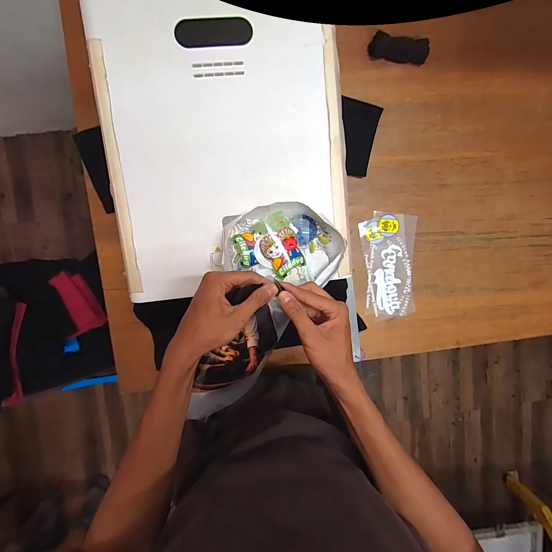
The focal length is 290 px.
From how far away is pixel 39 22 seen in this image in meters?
1.295

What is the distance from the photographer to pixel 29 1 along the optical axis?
1.239 m

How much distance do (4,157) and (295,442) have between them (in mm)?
1814

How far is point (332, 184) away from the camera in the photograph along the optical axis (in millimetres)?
506

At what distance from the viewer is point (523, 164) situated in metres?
0.715

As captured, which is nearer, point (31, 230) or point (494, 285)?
point (494, 285)

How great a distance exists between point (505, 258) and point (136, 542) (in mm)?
911

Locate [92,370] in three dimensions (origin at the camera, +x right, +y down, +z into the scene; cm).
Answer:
(-55.8, 28.8, 87.9)

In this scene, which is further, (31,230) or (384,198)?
(31,230)

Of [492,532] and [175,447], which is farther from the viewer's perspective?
[492,532]

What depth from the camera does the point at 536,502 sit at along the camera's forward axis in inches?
59.78

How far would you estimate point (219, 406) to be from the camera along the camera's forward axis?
40.6cm

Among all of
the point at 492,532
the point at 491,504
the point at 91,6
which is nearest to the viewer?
the point at 91,6

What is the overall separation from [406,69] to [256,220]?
534mm

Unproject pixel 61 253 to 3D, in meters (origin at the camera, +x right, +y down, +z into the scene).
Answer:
(-1.078, -0.115, 1.452)

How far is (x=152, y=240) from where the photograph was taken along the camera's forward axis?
49.3 cm

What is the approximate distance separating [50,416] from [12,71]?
1.603 meters

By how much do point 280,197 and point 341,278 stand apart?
0.184 metres

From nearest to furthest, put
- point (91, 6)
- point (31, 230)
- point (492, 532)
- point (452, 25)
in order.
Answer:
1. point (91, 6)
2. point (452, 25)
3. point (31, 230)
4. point (492, 532)

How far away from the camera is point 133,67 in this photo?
0.458m

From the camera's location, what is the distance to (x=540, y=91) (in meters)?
0.696

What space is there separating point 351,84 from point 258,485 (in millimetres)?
773

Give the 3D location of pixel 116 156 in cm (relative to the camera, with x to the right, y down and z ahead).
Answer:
(-26.2, -19.7, 47.5)
